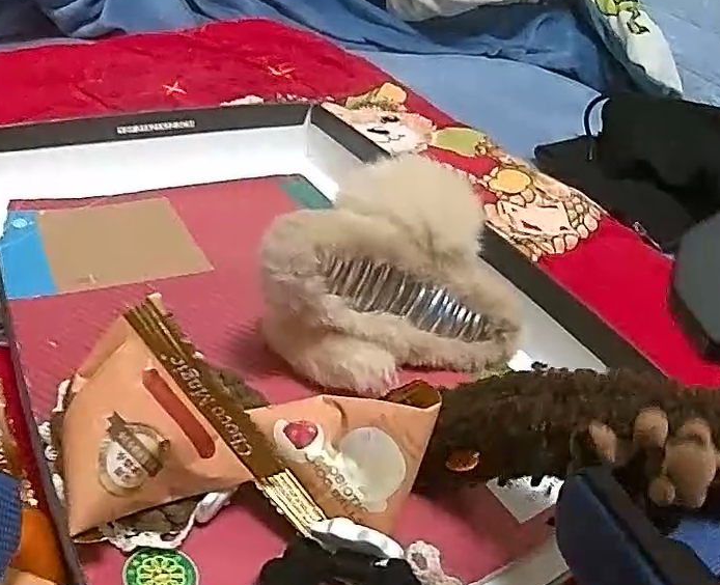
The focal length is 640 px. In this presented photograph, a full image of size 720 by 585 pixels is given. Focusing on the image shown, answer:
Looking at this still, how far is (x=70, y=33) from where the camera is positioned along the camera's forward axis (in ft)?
2.109

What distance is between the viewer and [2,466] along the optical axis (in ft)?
0.510

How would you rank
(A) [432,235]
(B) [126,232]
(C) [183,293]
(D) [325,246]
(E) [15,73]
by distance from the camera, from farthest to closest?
(E) [15,73] → (B) [126,232] → (C) [183,293] → (A) [432,235] → (D) [325,246]

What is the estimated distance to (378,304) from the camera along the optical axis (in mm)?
228

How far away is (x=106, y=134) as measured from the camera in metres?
0.330

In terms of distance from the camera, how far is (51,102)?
43.6 cm

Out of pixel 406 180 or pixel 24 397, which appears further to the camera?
pixel 406 180

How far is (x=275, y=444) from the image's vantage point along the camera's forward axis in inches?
6.69

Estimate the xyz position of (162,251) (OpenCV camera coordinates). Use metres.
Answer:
(-0.092, -0.019, 0.285)

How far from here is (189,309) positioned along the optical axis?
0.834 feet

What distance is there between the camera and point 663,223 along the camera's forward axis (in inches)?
18.00

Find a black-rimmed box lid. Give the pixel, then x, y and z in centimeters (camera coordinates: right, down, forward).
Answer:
[141,131], at (-12.5, -9.3, 34.2)

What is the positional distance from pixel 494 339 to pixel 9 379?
180 mm

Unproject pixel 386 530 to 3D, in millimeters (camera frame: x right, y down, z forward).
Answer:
(8, 65, 166)

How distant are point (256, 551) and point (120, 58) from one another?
1.655 ft

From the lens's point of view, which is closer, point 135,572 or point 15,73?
point 135,572

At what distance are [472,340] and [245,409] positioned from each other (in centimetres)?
11.0

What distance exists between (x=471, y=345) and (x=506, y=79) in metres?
0.631
